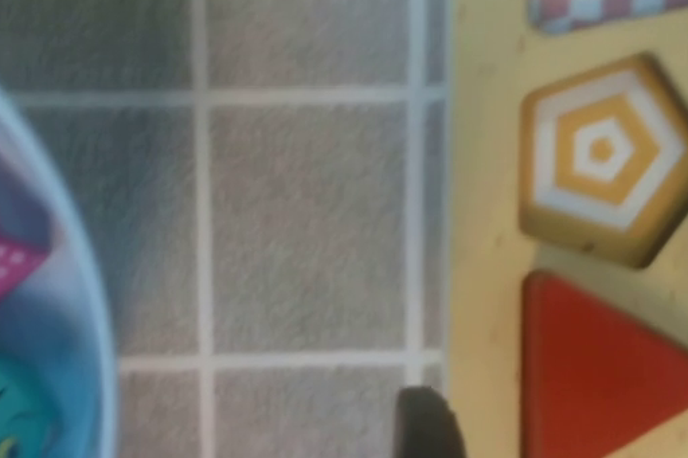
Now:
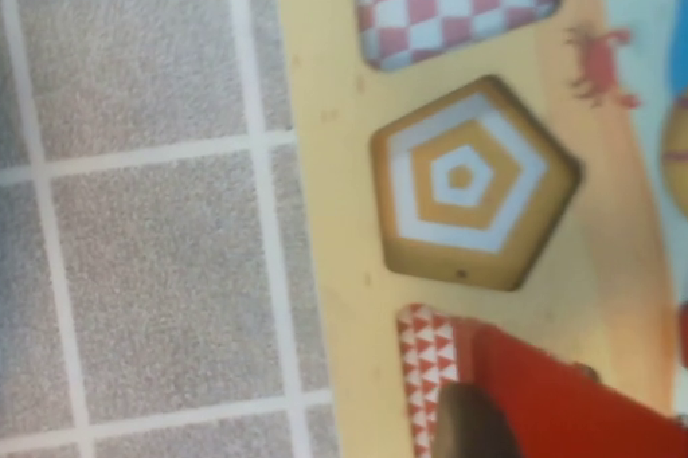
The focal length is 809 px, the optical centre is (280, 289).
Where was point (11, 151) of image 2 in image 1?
[176, 74]
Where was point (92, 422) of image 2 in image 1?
[215, 351]
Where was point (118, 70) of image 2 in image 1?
[292, 8]
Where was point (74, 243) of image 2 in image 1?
[223, 173]
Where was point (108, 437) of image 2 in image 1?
[229, 368]
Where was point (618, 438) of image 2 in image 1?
out of view
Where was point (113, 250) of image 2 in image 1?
[260, 185]
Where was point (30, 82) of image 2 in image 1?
[204, 8]
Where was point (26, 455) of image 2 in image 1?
[147, 375]
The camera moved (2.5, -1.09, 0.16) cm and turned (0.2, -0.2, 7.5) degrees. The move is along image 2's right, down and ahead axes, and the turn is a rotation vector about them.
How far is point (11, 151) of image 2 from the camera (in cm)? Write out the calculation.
In image 1: (176, 74)
Lens distortion: small
Corrected for the turn = (176, 74) rotated by (-0.2, 0.2, -7.5) degrees = (152, 92)
Parallax in x = 152 - 11 = 141 px
Pixels from centre = 152 - 280 = -128 px
Depth = (focal length * move right - pixels from centre * move ahead) / parallax = (809 * 2.5 - (-128) * 0.16) / 141 = (2022.5 - (-20.48)) / 141 = 2042.98 / 141 = 14.5 cm
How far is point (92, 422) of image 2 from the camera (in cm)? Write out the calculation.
In image 1: (215, 351)
Lens distortion: small
Corrected for the turn = (215, 351) rotated by (-0.2, 0.2, -7.5) degrees = (227, 362)
Parallax in x = 227 - 92 = 135 px
Pixels from centre = 227 - 280 = -53 px
Depth = (focal length * move right - pixels from centre * move ahead) / parallax = (809 * 2.5 - (-53) * 0.16) / 135 = (2022.5 - (-8.48)) / 135 = 2030.98 / 135 = 15.0 cm
